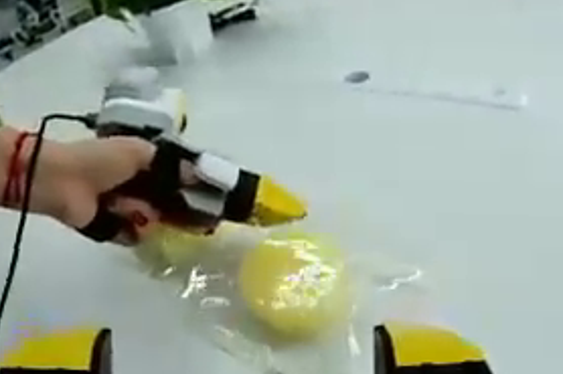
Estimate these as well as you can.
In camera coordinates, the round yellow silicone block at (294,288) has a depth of 27.4 centimeters.
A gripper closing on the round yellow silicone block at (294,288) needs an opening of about 7.3 centimeters.
